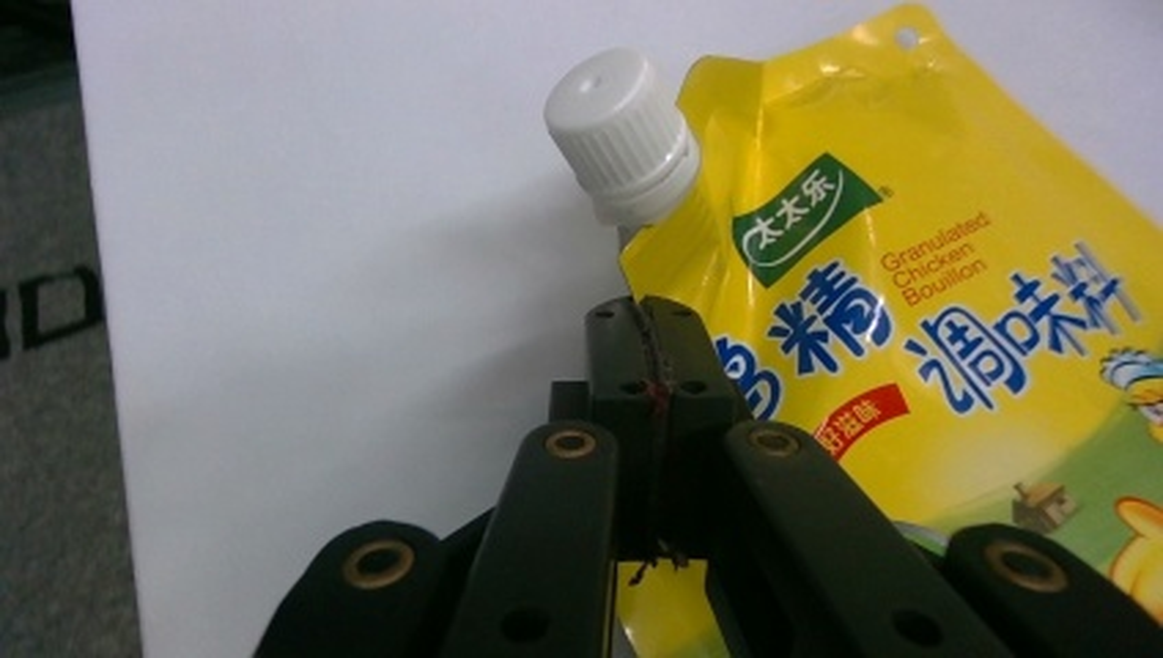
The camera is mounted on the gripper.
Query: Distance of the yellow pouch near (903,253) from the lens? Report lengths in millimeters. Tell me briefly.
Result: In this image, the depth of the yellow pouch near (903,253) is roughly 104 mm.
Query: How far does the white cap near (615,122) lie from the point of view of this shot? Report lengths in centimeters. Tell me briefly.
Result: The depth of the white cap near (615,122) is 8.0 cm.
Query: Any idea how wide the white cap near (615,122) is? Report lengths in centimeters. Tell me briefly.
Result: The width of the white cap near (615,122) is 1.7 cm.
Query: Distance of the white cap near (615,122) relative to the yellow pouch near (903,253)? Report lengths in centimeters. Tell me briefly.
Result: Between the yellow pouch near (903,253) and the white cap near (615,122), the distance is 5.9 cm.
